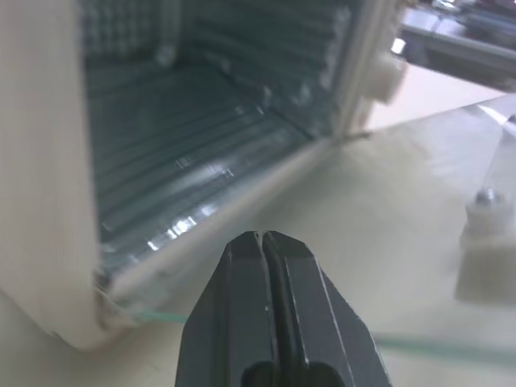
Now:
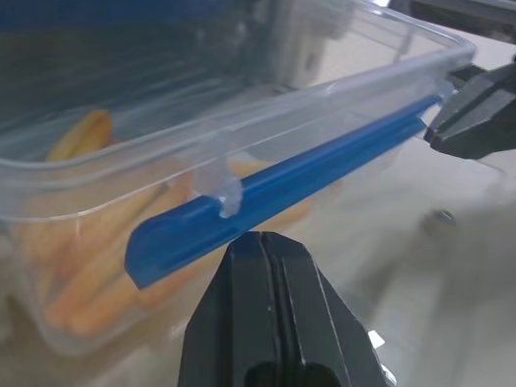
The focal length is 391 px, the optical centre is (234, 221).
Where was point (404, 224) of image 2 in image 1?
[451, 270]
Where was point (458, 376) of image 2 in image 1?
out of view
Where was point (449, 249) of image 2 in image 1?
[493, 294]
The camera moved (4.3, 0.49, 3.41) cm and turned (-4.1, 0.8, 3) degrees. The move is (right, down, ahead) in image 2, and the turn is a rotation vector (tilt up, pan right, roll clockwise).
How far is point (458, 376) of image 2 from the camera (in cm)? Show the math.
Same point in image 1: out of view, so can't triangulate
Depth ≈ 16.1 cm
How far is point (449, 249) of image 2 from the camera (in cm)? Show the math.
Same point in image 1: (493, 294)
Lens distortion: small
Without the rotation = (493, 294) rotated by (4.1, -0.8, -3) degrees = (486, 252)
Disparity in x = 486 - 449 = 37 px
Pixels from centre = 486 - 234 = 252 px
Depth = (focal length × move right - pixels from centre × move ahead) / disparity = (391 × 4.3 - 252 × 3.41) / 37 = (1681.3 - 859.32) / 37 = 821.98 / 37 = 22.2 cm
